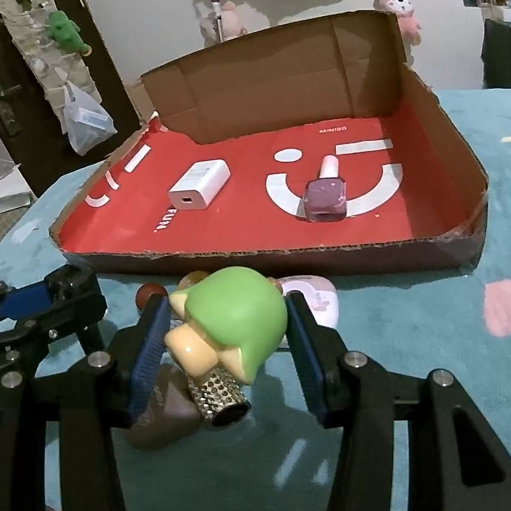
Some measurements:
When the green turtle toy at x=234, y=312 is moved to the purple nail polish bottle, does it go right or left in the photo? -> right
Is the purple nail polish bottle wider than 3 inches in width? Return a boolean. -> False
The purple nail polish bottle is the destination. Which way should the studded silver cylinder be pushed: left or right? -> right
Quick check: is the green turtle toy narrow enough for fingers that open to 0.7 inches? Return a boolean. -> False
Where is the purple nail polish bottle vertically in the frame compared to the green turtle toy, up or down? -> up
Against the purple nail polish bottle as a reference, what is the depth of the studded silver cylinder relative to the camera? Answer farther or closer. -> closer
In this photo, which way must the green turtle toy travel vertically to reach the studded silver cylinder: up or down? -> down
